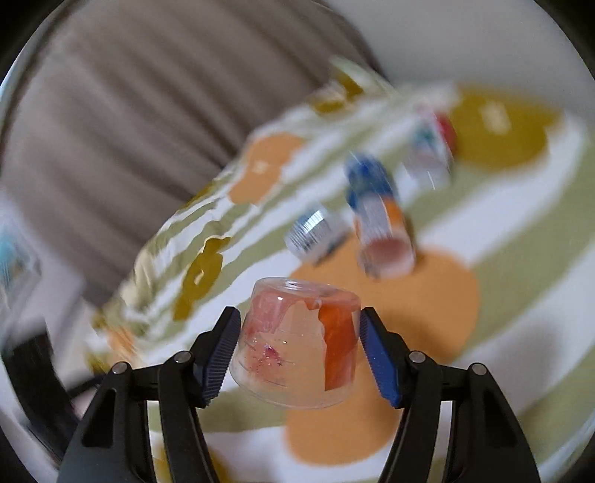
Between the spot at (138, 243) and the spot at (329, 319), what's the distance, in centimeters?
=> around 108.5 centimeters
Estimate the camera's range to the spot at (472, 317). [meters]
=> around 0.132 meters
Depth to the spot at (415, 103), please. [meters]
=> around 0.356 meters
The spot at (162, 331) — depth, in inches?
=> around 20.1 inches
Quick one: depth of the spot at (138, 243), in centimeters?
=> around 87.4 centimeters
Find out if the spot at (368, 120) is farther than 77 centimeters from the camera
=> no
